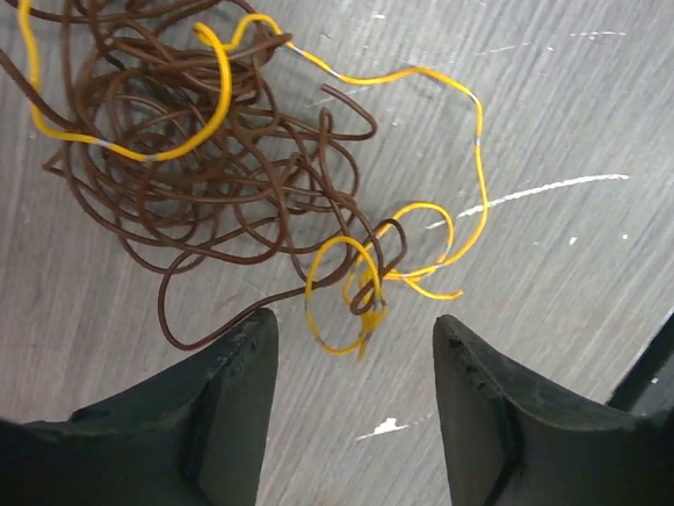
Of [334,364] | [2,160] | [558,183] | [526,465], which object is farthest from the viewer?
[334,364]

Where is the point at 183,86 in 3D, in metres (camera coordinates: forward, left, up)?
(0.152, 0.045, 0.050)

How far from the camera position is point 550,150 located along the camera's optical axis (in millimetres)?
179

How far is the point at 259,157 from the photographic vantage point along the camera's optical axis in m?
0.157

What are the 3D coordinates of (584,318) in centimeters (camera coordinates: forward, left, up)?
(21.3, -10.8, -2.9)

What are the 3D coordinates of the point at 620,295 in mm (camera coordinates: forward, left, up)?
(210, -123, -18)

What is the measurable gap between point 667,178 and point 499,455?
16.9 cm

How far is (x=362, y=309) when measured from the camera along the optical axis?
196 mm

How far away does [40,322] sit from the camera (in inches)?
7.19

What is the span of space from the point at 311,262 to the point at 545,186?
3.63 inches

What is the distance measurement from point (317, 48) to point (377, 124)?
0.101 feet

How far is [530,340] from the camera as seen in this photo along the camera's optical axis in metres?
0.214

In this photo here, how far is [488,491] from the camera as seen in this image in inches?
3.06

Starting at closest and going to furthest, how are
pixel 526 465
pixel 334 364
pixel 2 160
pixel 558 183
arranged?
pixel 526 465 < pixel 2 160 < pixel 558 183 < pixel 334 364

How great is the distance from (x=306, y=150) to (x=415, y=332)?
0.286ft

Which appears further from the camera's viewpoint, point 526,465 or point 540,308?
point 540,308

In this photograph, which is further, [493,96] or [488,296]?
[488,296]

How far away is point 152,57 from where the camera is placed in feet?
0.468

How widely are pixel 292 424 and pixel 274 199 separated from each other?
104mm

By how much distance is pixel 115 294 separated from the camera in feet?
0.596

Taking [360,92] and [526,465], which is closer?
[526,465]

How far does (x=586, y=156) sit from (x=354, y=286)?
9.9cm

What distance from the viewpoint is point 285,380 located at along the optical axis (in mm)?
207
